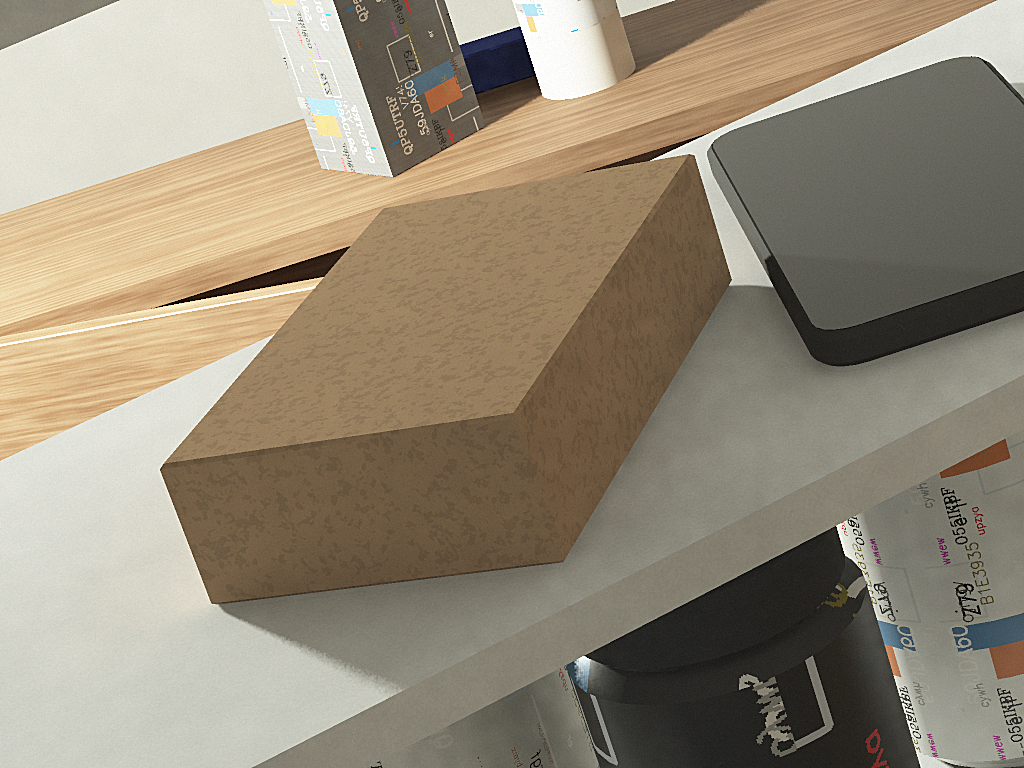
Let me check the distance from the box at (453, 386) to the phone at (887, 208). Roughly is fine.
~13 cm.

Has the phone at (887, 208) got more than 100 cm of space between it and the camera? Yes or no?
No.

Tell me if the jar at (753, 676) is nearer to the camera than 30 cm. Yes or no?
No.

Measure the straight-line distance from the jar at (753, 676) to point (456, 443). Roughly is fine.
~9 cm.

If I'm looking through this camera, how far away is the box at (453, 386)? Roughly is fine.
~60 cm.

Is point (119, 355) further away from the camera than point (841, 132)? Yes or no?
Yes.

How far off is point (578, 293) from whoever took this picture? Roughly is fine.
~62 cm.

